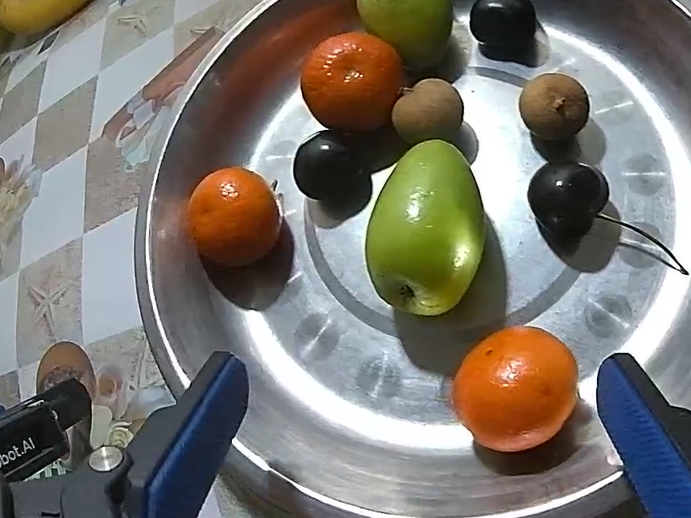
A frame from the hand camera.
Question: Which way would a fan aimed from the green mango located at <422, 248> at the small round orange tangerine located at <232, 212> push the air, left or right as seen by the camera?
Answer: left

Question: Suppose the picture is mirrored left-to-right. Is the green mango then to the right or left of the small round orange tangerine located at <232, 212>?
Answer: left

